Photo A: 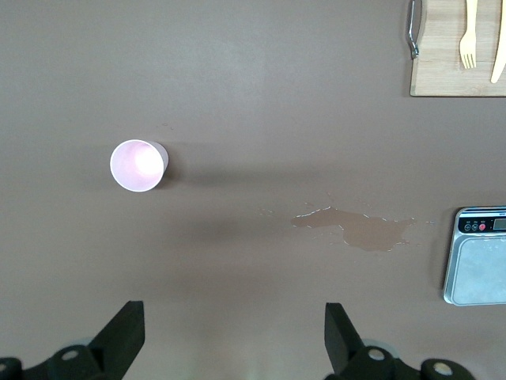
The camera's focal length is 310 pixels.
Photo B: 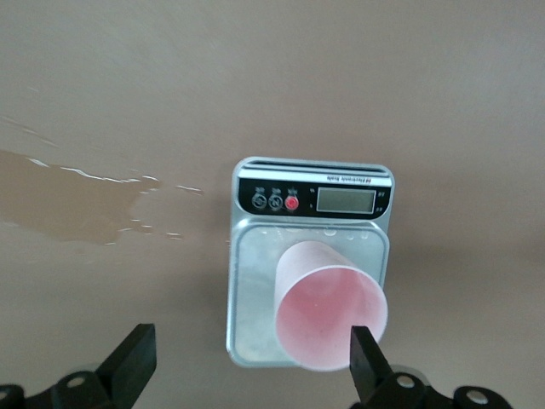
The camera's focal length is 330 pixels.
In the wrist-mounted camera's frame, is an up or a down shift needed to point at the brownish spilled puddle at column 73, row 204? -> up
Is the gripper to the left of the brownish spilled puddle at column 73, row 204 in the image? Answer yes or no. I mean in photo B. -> No
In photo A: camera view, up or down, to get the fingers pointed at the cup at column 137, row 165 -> up
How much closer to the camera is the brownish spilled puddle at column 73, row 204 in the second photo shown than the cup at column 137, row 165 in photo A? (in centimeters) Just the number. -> 21.0
